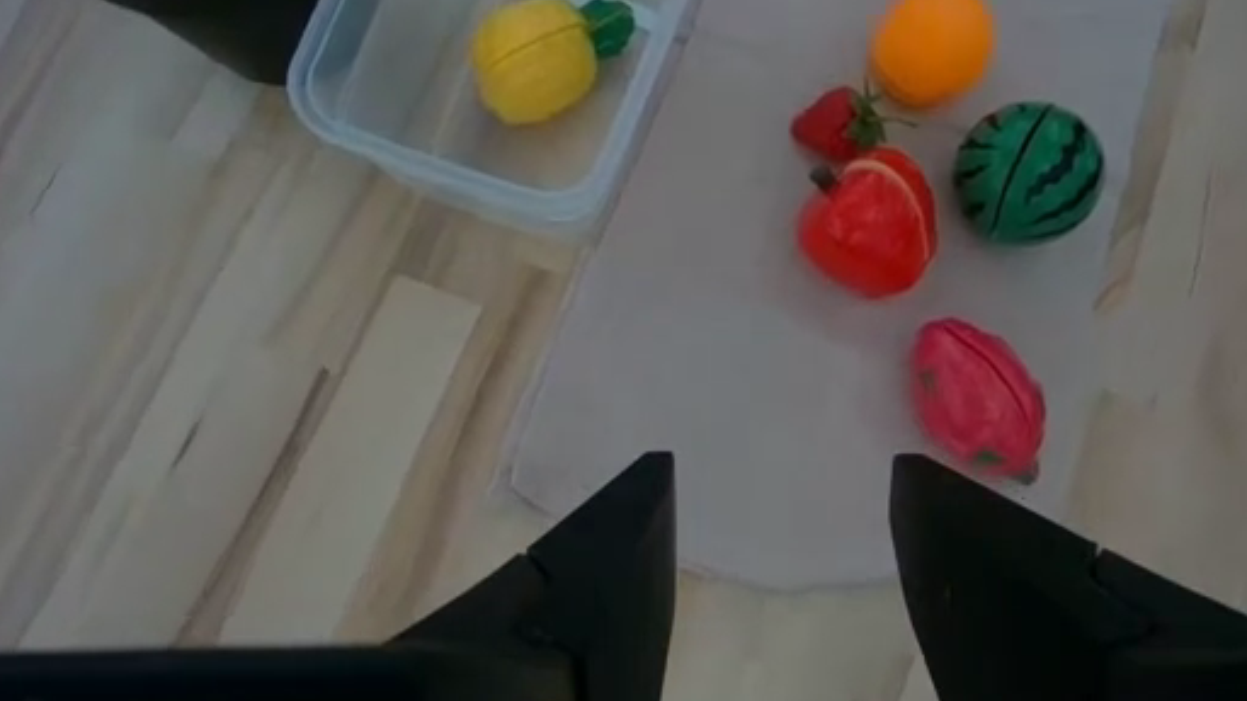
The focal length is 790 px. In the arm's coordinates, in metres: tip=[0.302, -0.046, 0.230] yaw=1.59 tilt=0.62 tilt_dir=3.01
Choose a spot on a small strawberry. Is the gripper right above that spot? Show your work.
Small strawberry: pixel (838, 127)
Spot straight below the gripper: (684, 547)
Gap right in the image ≈ 0.066 m
Gap up in the image ≈ 0.184 m
Image right, in the arm's axes = (cos(yaw), sin(yaw)) = (cos(1.59), sin(1.59)) = (-0.019, 1.000)
Image up, in the arm's axes = (-sin(yaw), cos(yaw)) = (-1.000, -0.019)
Move = gap right × image right + gap up × image up = 0.066 × (-0.019, 1.000) + 0.184 × (-1.000, -0.019) = (-0.185, 0.063) m
Target = tip + move = (0.302, -0.046) + (-0.185, 0.063) = (0.117, 0.017) m
Length of the move = √((-0.185)² + 0.063²) = 0.195 m
Lined up (within 0.02 m)? 0.195 ≥ 0.02, so no
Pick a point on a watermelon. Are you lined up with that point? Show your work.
Watermelon: pixel (1032, 158)
Spot straight below the gripper: (684, 547)
Gap right in the image ≈ 0.137 m
Gap up in the image ≈ 0.153 m
Image right, in the arm's axes = (cos(yaw), sin(yaw)) = (cos(1.59), sin(1.59)) = (-0.019, 1.000)
Image up, in the arm's axes = (-sin(yaw), cos(yaw)) = (-1.000, -0.019)
Move = gap right × image right + gap up × image up = 0.137 × (-0.019, 1.000) + 0.153 × (-1.000, -0.019) = (-0.156, 0.134) m
Target = tip + move = (0.302, -0.046) + (-0.156, 0.134) = (0.146, 0.088) m
Length of the move = √((-0.156)² + 0.134²) = 0.206 m
Lined up (within 0.02 m)? 0.206 ≥ 0.02, so no
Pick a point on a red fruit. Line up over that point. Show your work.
Red fruit: pixel (869, 217)
Spot straight below the gripper: (684, 547)
Gap right in the image ≈ 0.072 m
Gap up in the image ≈ 0.131 m
Image right, in the arm's axes = (cos(yaw), sin(yaw)) = (cos(1.59), sin(1.59)) = (-0.019, 1.000)
Image up, in the arm's axes = (-sin(yaw), cos(yaw)) = (-1.000, -0.019)
Move = gap right × image right + gap up × image up = 0.072 × (-0.019, 1.000) + 0.131 × (-1.000, -0.019) = (-0.132, 0.070) m
Target = tip + move = (0.302, -0.046) + (-0.132, 0.070) = (0.170, 0.024) m
Length of the move = √((-0.132)² + 0.070²) = 0.149 m
Already lined up (within 0.02 m)? 0.149 ≥ 0.02, so no
